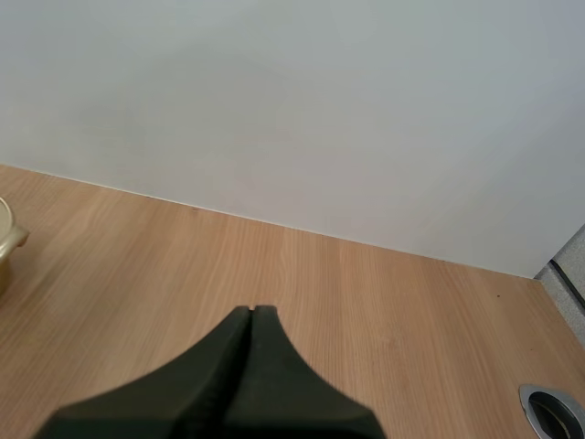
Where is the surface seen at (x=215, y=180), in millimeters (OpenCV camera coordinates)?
(-108, -58, 483)

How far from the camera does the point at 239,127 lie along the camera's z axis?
434 millimetres

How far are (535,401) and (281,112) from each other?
0.432m

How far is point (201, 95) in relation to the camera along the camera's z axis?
0.413 metres

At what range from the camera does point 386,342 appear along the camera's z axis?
40.5 centimetres

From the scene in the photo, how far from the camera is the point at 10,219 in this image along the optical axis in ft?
1.090

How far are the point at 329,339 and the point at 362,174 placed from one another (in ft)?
0.695

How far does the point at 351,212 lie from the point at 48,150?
1.381ft

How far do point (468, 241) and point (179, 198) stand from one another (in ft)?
1.398

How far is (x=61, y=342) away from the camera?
1.061 feet

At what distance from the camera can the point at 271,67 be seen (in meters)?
0.388

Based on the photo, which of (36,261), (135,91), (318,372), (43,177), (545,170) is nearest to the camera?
(318,372)

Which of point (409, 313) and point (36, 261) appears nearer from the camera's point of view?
point (36, 261)

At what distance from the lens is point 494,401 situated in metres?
0.377

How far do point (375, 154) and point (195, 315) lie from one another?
11.26 inches

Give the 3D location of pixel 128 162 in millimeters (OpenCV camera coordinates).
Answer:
(-224, -82, 476)

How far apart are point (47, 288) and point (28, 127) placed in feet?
0.755

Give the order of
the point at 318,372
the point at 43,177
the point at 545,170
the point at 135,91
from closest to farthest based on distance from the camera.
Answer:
the point at 318,372 → the point at 135,91 → the point at 545,170 → the point at 43,177

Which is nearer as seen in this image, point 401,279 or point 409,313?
point 409,313

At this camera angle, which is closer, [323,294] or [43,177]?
[323,294]

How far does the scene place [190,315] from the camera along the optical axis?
37.6 cm

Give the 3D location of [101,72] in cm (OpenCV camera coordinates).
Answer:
(-22.3, -17.3, 40.4)

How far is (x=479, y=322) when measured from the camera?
46.1 centimetres
